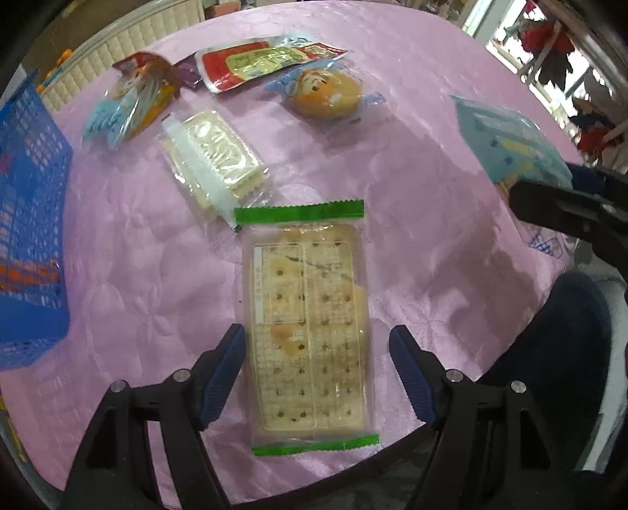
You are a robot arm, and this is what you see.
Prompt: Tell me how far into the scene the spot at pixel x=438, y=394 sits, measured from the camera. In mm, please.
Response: Roughly 63 mm.

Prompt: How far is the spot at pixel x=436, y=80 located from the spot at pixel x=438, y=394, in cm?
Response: Approximately 27.9 cm.

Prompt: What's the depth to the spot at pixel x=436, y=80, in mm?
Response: I'd say 179 mm.

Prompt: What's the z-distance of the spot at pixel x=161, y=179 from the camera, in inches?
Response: Somewhere near 5.1 in.

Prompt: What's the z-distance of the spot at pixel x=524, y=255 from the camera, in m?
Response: It's roughly 0.134 m from the lens.

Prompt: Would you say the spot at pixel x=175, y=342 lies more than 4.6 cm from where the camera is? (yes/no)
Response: Yes.

